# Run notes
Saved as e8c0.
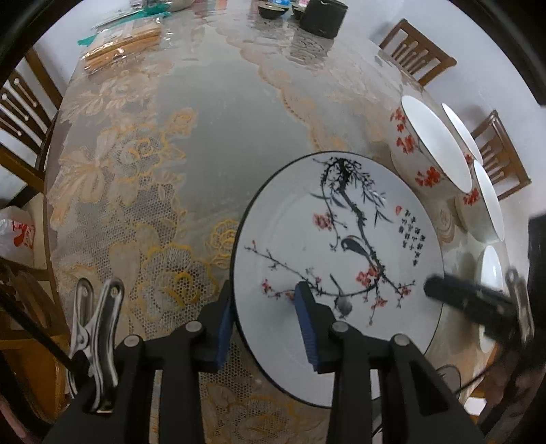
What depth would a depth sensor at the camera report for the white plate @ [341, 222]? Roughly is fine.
The white plate @ [341, 222] sits about 15 cm away.
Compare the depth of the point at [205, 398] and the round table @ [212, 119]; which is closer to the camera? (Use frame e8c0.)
The point at [205, 398] is closer.
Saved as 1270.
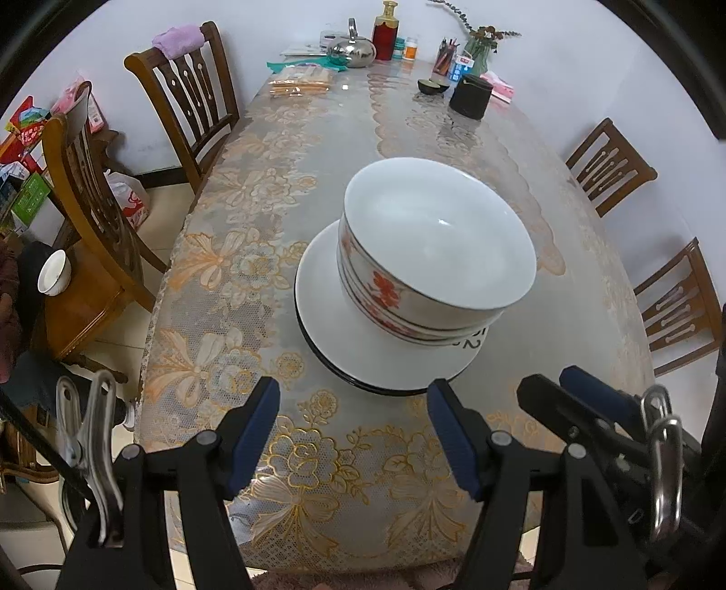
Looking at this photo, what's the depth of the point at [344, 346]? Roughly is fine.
I'd say 21 cm.
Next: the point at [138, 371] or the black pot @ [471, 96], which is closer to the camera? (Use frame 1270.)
The black pot @ [471, 96] is closer.
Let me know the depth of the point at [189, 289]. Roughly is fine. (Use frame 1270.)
Its depth is about 26 cm.
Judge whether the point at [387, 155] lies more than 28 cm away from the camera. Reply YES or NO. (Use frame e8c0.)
NO
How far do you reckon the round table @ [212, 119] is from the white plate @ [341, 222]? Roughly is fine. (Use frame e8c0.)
They're about 14 cm apart.
